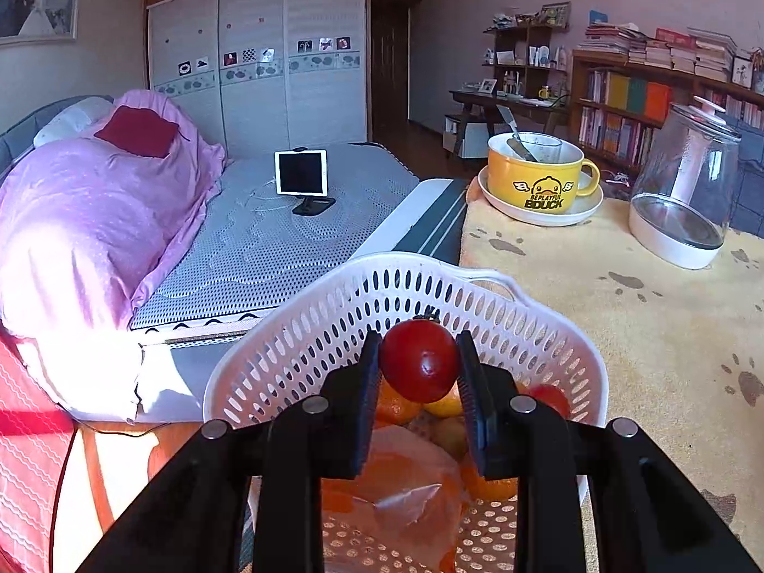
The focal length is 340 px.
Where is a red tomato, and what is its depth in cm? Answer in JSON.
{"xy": [418, 352], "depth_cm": 10.4}
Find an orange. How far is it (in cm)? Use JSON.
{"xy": [491, 490], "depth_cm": 12.5}
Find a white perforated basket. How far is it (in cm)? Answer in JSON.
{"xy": [314, 334], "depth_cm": 18.5}
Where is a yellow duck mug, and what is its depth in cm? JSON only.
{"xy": [546, 185], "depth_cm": 38.4}
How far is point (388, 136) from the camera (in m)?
4.132
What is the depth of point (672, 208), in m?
0.331
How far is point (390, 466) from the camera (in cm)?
12.1
